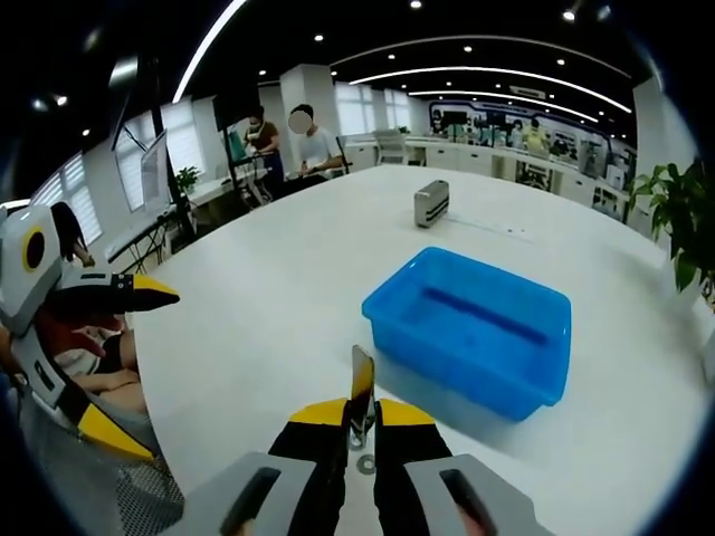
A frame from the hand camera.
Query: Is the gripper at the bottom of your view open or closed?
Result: Its yellow-tipped fingers are nearly closed, with a thin object between them.
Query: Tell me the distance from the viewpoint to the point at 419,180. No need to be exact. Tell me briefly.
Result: Somewhere near 72 cm.
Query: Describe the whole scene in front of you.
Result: You are looking across a large white table in a bright office with a dark ceiling and strips of lights. A blue bin and a small grey object sit on the table, and a second gripper with yellow tips is at the left. People, desks and windows are in the background, and there is a green plant at the right.
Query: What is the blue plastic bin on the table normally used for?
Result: Holding or storing things
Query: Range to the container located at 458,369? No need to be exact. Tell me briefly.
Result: Roughly 15 cm.
